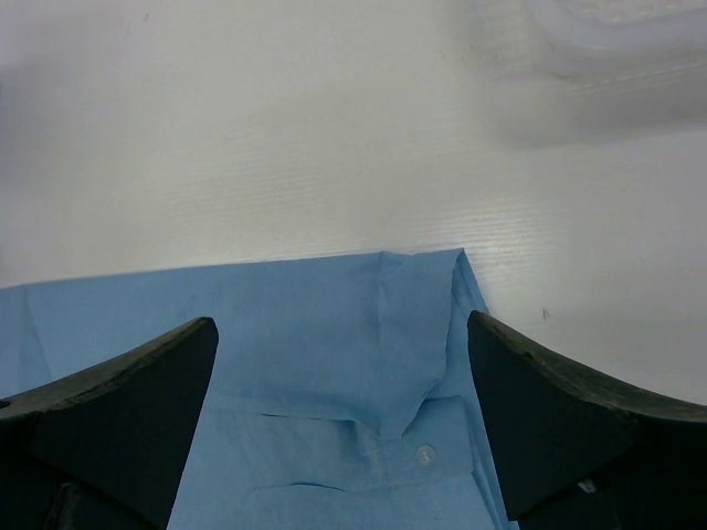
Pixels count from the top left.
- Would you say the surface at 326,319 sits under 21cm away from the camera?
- No.
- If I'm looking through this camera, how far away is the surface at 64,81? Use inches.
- 13.5in.
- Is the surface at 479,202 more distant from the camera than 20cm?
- Yes.
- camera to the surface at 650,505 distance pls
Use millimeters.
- 61mm.
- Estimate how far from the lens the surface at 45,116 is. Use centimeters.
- 34.3cm.
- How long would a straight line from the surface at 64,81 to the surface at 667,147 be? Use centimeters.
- 43.8cm.
